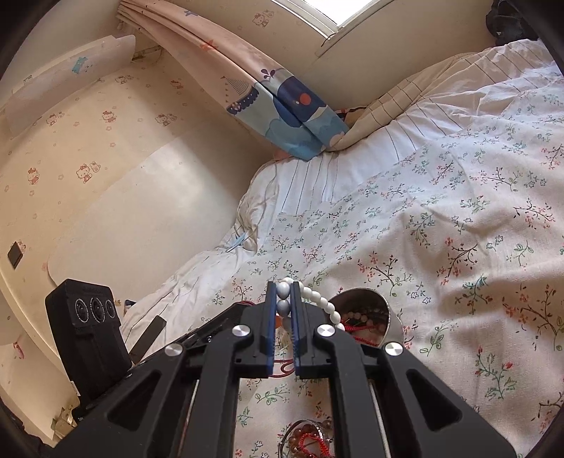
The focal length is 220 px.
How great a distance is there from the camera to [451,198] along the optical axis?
0.732 ft

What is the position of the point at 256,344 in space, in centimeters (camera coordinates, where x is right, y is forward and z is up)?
(-1.0, 7.6, -4.2)

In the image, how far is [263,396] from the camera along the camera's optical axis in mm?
220

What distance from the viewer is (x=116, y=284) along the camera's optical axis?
637 millimetres

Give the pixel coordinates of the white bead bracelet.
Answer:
(317, 298)

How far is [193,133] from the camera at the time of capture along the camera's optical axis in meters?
1.028

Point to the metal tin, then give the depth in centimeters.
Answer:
[370,310], 22.3 centimeters

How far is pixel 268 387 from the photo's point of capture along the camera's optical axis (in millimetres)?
232

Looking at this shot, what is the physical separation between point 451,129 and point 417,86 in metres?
0.334

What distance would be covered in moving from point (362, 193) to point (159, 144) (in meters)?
0.982

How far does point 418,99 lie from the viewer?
51.3 centimetres

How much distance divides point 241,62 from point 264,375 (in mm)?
1107

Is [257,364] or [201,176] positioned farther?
[201,176]

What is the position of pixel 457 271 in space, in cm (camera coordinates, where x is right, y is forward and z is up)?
(17.7, 16.6, -3.6)

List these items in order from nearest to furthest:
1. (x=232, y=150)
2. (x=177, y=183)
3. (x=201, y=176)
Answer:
(x=177, y=183), (x=201, y=176), (x=232, y=150)

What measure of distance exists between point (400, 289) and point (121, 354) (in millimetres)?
300

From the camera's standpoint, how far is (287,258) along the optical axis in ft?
1.606

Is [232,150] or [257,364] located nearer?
[257,364]

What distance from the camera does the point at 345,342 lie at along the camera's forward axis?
0.235ft
